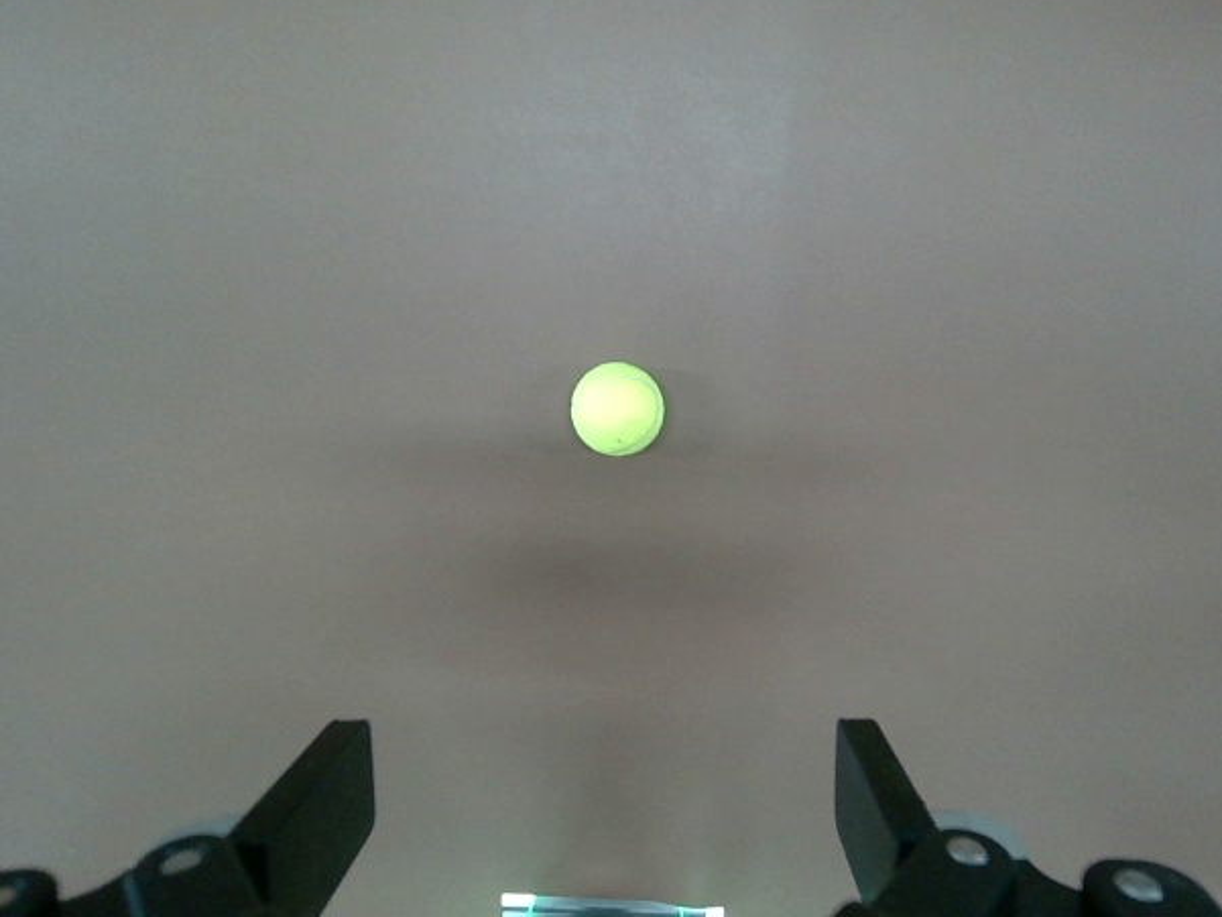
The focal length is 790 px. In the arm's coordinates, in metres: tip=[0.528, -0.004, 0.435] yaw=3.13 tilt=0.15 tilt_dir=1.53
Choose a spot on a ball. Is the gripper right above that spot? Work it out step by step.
Ball: pixel (617, 407)
Where the gripper would land: (643, 393)
Offset right in the picture: about -0.018 m
Offset up in the picture: about -0.009 m
Picture right, in the arm's axes = (cos(yaw), sin(yaw)) = (cos(3.13), sin(3.13)) = (-1.000, 0.012)
Picture up, in the arm's axes = (-sin(yaw), cos(yaw)) = (-0.012, -1.000)
Move = offset right * picture right + offset up * picture up = -0.018 * (-1.000, 0.012) + (-0.009) * (-0.012, -1.000) = (0.018, 0.009) m
New position = tip + move = (0.528, -0.004) + (0.018, 0.009) = (0.546, 0.005) m
Distance to move = sqrt(0.018^2 + 0.009^2) = 0.02012 m
Lined up (within 0.02 m)? 0.02012 >= 0.02, so no
